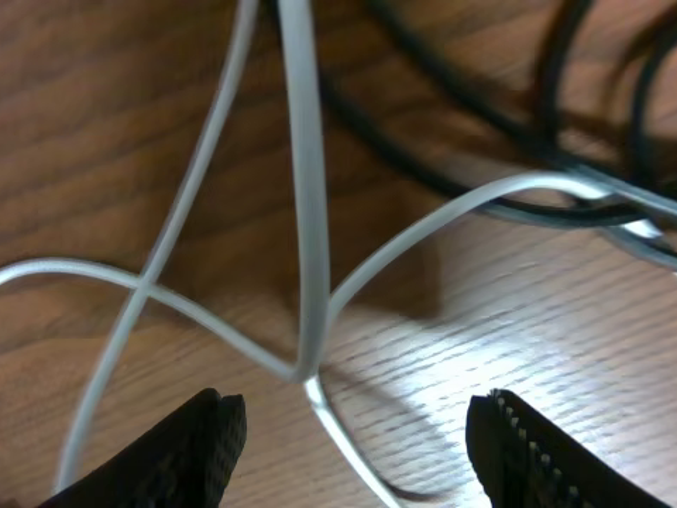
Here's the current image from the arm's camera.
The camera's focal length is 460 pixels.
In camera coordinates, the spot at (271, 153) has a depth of 11.3 centimeters.
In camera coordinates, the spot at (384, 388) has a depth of 12.6 centimeters.
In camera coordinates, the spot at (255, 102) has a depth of 11.1 centimeters.
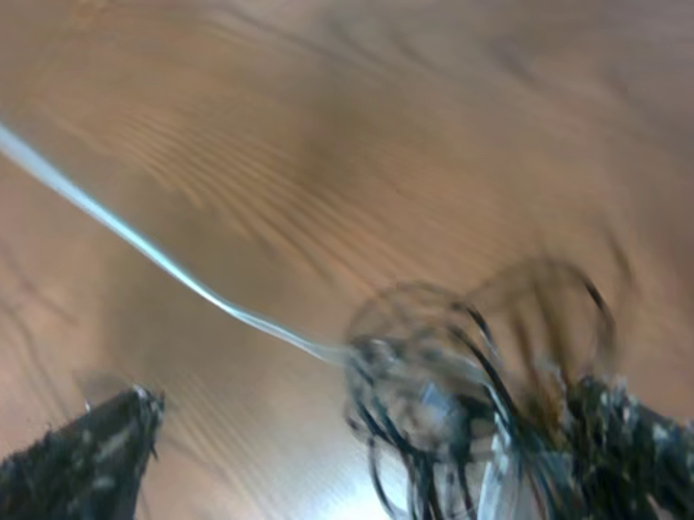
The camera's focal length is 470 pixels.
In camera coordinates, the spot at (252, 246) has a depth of 44.2 centimeters.
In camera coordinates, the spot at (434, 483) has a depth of 31.0 centimeters.
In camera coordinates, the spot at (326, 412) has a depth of 35.9 centimeters.
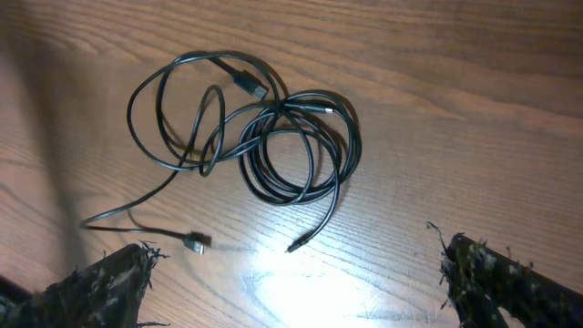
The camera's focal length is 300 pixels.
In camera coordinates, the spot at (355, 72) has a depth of 28.5 centimeters.
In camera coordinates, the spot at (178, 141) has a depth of 35.6 centimeters.
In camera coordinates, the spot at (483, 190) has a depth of 25.3 centimeters.
